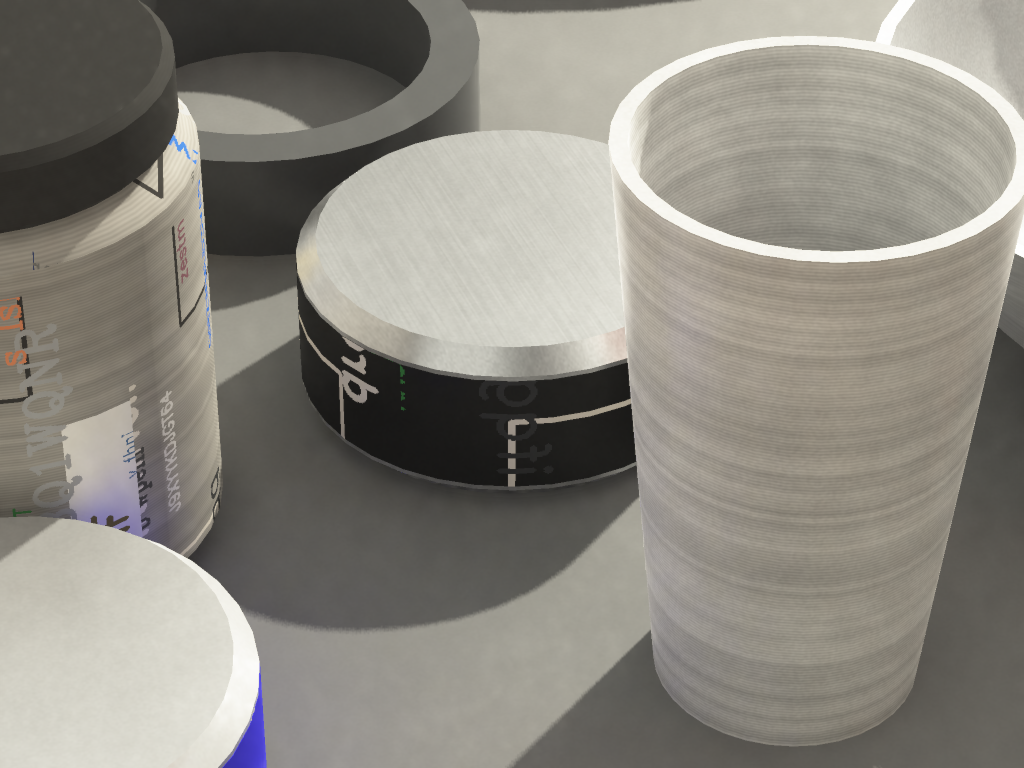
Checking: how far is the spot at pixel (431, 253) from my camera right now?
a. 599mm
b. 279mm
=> a. 599mm
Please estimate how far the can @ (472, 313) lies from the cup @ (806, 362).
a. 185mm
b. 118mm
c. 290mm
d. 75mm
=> b. 118mm
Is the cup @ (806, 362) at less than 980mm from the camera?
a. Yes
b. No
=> a. Yes
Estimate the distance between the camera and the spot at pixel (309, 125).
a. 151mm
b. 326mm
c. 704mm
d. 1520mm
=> c. 704mm
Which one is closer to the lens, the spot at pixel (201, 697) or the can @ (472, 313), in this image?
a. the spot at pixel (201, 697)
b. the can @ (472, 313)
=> a. the spot at pixel (201, 697)
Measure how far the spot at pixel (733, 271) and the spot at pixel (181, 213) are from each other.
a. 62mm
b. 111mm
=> b. 111mm
